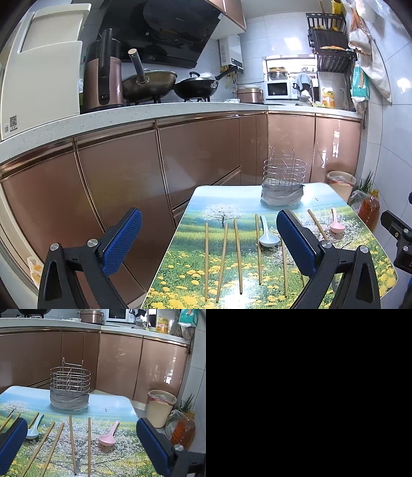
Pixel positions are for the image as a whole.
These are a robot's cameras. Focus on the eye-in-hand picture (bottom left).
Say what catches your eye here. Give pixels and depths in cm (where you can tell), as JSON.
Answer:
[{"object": "wire caddy", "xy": [69, 388]}, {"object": "pink spoon", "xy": [107, 435], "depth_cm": 39.5}, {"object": "table", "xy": [130, 408], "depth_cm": 57.2}, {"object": "chopsticks", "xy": [72, 445], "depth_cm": 35.4}, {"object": "bin", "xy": [161, 407], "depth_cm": 107.8}, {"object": "white spoon", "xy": [33, 430], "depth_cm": 35.8}]

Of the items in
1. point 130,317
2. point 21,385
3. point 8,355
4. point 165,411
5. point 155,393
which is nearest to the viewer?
point 8,355

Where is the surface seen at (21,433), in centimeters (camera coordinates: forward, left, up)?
(9.2, 6.2, -3.3)

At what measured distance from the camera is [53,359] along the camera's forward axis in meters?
0.835

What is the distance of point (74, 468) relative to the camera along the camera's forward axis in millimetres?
285

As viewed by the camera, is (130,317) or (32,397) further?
(130,317)

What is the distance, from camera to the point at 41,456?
29.5cm

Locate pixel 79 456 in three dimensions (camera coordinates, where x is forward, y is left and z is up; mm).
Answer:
(322, 55, -162)

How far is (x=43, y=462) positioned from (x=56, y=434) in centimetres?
11.1

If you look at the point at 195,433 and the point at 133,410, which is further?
the point at 195,433

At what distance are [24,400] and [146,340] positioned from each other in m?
1.113

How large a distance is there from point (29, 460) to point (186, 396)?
116.4 cm

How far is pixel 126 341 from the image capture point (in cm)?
126.1

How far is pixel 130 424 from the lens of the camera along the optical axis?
1.550ft

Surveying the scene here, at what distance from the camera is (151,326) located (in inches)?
63.40

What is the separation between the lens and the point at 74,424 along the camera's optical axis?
1.435 ft

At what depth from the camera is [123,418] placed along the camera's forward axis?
503mm

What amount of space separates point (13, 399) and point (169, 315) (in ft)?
5.937
